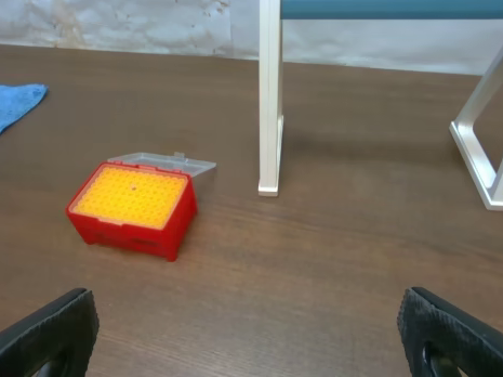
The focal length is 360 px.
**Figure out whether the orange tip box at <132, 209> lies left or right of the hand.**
left

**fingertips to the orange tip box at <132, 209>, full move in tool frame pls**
left 5.1 in, down 5.3 in, forward 9.9 in

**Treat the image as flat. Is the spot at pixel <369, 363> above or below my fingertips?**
below

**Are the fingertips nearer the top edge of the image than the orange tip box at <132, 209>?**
no

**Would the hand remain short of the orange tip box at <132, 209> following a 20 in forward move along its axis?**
no

